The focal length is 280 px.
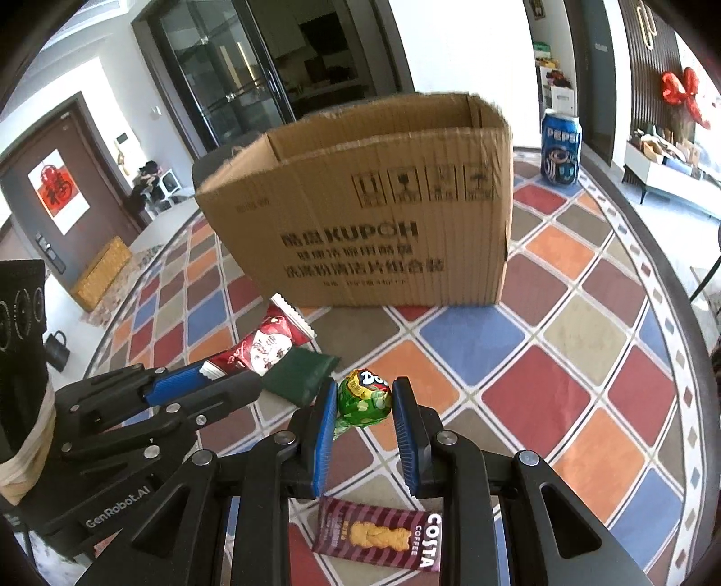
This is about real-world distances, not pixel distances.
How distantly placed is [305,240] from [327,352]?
0.323 feet

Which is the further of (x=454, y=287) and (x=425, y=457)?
(x=454, y=287)

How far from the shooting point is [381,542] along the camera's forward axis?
126mm

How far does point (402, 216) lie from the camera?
166 mm

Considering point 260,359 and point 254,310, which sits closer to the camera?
point 260,359

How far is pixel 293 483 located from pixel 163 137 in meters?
2.353

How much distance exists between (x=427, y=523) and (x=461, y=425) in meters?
0.071

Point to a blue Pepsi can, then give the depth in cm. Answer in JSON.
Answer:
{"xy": [560, 148], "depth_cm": 26.1}

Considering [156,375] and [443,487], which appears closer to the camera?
[443,487]

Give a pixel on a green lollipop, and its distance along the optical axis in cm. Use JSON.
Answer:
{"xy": [364, 397], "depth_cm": 10.4}

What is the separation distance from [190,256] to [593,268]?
0.635 m

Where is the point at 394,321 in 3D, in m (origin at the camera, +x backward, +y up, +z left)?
(-0.242, -0.009, -0.027)

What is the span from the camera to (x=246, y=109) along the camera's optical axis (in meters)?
1.290

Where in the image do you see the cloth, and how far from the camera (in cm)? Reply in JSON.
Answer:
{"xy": [302, 373], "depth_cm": 22.2}

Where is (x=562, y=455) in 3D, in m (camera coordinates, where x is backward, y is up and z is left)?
(-0.132, -0.097, -0.133)

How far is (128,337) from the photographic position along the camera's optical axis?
369 mm

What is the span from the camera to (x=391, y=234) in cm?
18.0

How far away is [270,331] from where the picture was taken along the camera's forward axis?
147mm

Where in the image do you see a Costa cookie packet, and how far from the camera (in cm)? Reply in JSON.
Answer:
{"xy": [378, 538], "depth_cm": 12.8}

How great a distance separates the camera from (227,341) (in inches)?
11.18

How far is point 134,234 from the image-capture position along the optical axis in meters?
1.707
